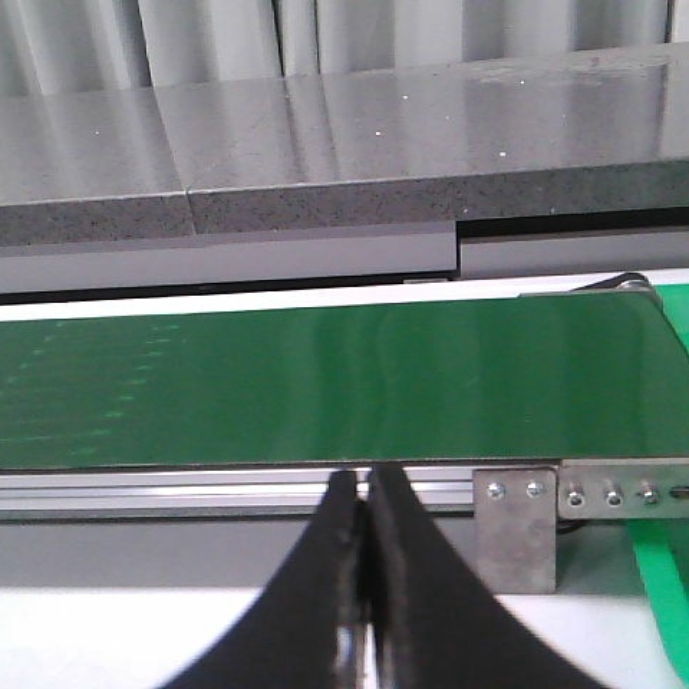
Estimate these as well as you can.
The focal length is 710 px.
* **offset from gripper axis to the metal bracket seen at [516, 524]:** right by 0.062m, down by 0.112m
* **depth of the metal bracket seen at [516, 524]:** 0.299m
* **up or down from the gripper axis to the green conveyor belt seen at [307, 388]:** down
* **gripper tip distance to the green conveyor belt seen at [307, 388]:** 0.239m
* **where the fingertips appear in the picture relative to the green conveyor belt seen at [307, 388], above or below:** below
